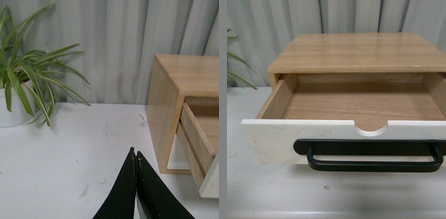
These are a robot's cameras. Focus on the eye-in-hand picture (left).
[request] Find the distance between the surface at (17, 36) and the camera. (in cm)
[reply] Approx. 56.6 centimetres
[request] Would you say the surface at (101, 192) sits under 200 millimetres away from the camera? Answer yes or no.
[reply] No
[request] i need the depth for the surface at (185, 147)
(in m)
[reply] Approx. 0.300 metres
